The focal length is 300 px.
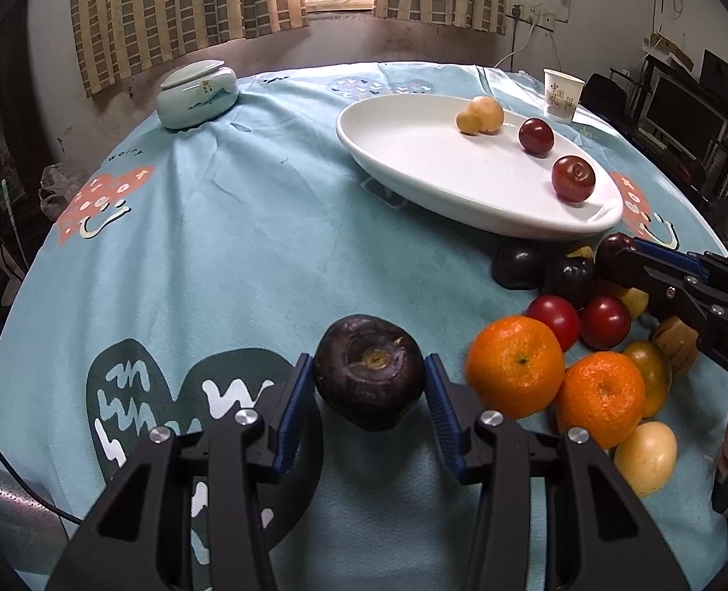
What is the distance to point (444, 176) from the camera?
0.720 ft

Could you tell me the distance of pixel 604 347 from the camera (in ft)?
0.407

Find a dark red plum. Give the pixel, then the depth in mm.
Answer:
[609, 254], 123 mm

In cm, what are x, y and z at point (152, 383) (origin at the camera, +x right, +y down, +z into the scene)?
(-11.0, 4.7, 12.3)

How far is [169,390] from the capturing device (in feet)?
0.404

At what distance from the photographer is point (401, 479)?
106mm

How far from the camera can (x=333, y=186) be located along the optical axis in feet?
0.720

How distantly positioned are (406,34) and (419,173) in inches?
38.30

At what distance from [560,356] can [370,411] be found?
82 mm

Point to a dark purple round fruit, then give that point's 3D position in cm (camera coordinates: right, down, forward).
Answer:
(370, 370), at (0.2, 2.7, 10.8)

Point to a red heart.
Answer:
(107, 198)

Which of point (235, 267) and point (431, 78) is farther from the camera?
point (431, 78)

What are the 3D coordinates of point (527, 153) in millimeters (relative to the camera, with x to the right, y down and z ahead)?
(176, -152, 263)

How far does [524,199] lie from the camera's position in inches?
8.08

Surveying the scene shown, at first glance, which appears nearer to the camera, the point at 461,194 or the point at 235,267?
the point at 461,194

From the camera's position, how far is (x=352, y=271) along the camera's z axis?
0.171 metres

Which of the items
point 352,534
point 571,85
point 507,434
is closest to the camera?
point 507,434

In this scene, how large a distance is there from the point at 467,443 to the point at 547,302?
3.72 inches

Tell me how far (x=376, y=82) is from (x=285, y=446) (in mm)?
507

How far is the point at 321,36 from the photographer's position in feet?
2.380

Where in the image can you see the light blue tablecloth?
(222, 267)
